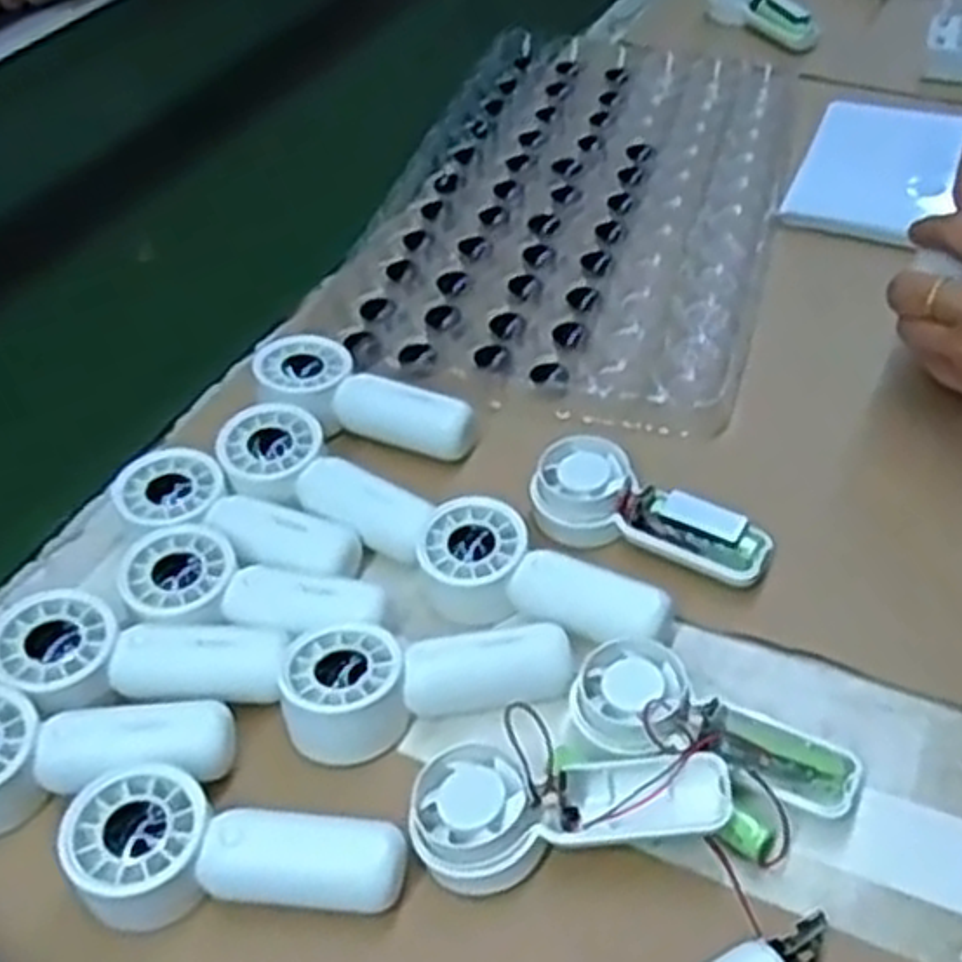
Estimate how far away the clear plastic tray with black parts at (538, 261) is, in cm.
72.5
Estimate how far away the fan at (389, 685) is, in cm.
45.8
